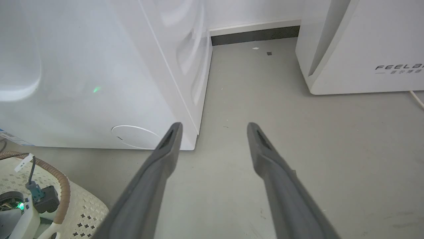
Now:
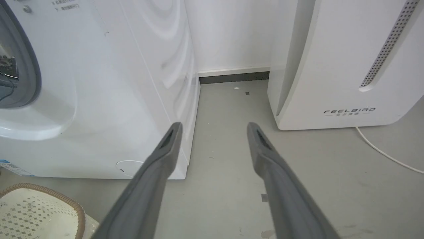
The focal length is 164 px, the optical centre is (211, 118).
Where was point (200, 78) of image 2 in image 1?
[212, 38]
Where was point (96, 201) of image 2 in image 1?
[96, 173]
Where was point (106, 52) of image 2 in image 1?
out of view
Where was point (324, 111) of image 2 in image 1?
[377, 67]
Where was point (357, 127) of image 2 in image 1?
[412, 91]
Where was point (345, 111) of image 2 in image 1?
[404, 66]
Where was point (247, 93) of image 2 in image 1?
[269, 53]
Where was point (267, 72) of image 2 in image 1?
[297, 27]
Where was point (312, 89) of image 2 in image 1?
[368, 31]
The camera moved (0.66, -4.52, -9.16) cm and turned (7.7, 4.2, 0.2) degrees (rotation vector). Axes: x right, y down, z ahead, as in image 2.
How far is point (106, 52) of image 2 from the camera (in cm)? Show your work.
Match in image 1: out of view, so can't triangulate
Depth ≈ 20.0 cm
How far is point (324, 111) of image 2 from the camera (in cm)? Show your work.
Match in image 1: (377, 67)
Lens distortion: too large to triangulate
Depth ≈ 47.5 cm
